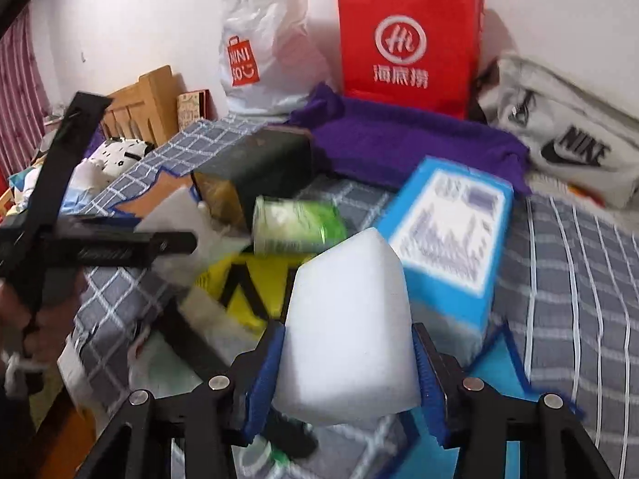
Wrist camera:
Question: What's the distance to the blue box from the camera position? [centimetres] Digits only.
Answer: 18.6

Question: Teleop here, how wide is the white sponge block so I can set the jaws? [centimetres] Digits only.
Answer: 5.1

